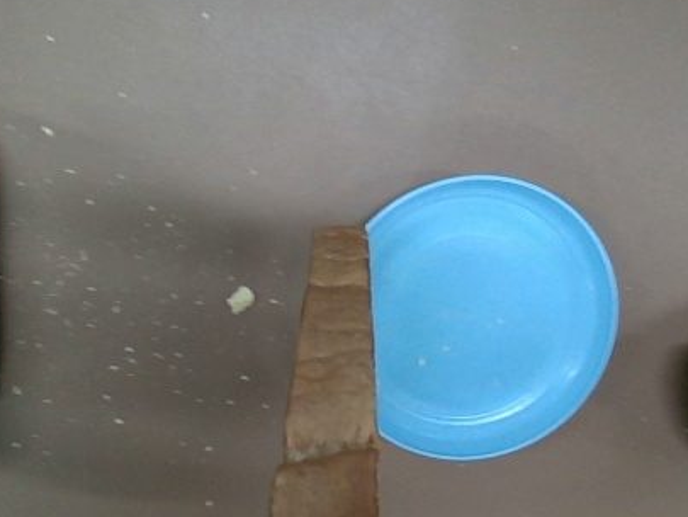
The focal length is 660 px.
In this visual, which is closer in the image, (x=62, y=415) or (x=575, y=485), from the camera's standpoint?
(x=62, y=415)

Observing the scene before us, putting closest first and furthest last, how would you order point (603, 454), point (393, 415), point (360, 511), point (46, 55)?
point (360, 511), point (46, 55), point (393, 415), point (603, 454)

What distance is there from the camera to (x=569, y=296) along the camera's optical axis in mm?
446

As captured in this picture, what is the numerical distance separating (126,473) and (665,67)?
1.516 feet

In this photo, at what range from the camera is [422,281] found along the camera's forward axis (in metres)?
0.44

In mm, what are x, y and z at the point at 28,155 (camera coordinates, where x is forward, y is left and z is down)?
(422, 196, -63)

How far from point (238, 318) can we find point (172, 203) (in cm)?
8.7

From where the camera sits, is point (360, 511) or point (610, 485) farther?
point (610, 485)

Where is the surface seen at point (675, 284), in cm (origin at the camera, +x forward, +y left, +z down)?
(46.0, -23.8, 1.9)

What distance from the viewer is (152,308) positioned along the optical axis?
0.45 metres

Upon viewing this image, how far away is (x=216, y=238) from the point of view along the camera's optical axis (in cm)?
43.8

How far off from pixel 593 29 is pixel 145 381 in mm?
377

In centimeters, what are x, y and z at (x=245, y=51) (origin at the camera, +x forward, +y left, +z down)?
(41.7, 6.0, -12.6)

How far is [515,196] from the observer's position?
428mm

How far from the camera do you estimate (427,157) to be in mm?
435

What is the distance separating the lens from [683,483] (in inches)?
19.37

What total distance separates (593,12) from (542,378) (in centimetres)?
24.5

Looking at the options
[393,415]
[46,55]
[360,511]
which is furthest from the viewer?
[393,415]

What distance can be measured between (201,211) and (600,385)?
31.0 centimetres

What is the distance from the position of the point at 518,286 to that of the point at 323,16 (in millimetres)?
215

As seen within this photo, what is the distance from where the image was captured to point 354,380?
5.50 inches

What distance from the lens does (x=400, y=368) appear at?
453 mm
